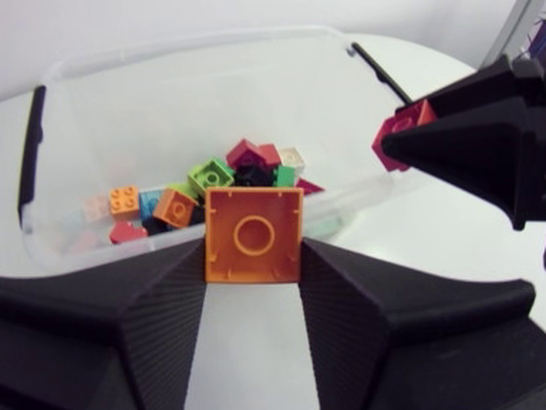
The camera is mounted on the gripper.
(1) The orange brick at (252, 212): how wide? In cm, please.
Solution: Best guess: 3.1 cm.
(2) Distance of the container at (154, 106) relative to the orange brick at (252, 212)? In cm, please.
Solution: Just about 20.6 cm.
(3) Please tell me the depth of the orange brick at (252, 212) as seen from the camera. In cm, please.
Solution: The orange brick at (252, 212) sits about 10.6 cm away.
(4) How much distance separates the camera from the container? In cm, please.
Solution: About 28.0 cm from the camera.
